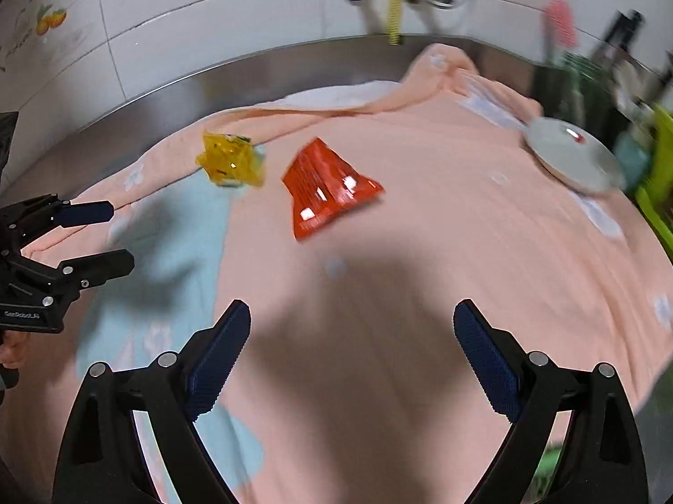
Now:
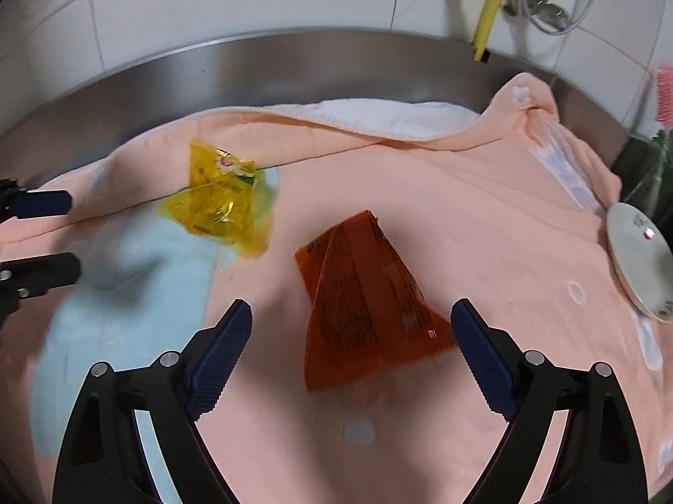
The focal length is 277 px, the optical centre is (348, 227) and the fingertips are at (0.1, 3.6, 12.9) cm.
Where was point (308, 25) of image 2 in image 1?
[266, 48]
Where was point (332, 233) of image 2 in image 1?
[300, 153]
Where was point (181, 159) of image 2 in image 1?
[196, 149]
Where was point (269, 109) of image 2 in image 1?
[251, 106]
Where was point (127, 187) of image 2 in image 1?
[158, 175]
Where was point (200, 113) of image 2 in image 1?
[204, 118]
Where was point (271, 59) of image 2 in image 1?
[246, 75]
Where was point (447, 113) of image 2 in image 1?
[377, 86]
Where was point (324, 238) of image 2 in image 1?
[296, 158]
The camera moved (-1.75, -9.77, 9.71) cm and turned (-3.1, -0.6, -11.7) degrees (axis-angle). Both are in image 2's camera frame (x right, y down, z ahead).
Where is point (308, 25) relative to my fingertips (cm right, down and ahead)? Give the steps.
Match in image 1: (266, 48)
Lens distortion: too large to triangulate
Estimated depth ≈ 22.7 cm
Right of the camera ≈ -4.1 cm
Down from the camera ≈ -20.8 cm
From the fingertips = (right, down, depth) - fingertips = (-4.1, -20.8, 22.7) - (0.1, 3.6, 12.9) = (-4.2, -24.4, 9.8) cm
Between the fingers? no
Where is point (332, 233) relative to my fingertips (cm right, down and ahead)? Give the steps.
Match in image 1: (300, 153)
Lens distortion: small
With the camera's turn undone = (300, 153) rotated by (3.1, 0.6, 11.7) degrees = (320, 129)
Disparity in y = 129 - 233 = -104 px
Pixels from centre = 129 - 227 = -98 px
Depth = (focal length × move down - pixels from centre × move ahead) / disparity = (277 × (-9.77) - (-98) × 9.71) / (-104) = (-2706.29 - (-951.58)) / (-104) = -1754.71 / (-104) = 16.9 cm
Right of the camera = (x - centre x) × depth / focal length = (332 - 348) × 16.9 / 277 = -1.0 cm
Down from the camera = (y - centre y) × depth / focal length = (233 - 227) × 16.9 / 277 = 0.4 cm
From the fingertips = (right, down, depth) - fingertips = (-1.0, 0.4, 16.9) - (0.1, 3.6, 12.9) = (-1.1, -3.2, 4.0) cm
Between the fingers? no
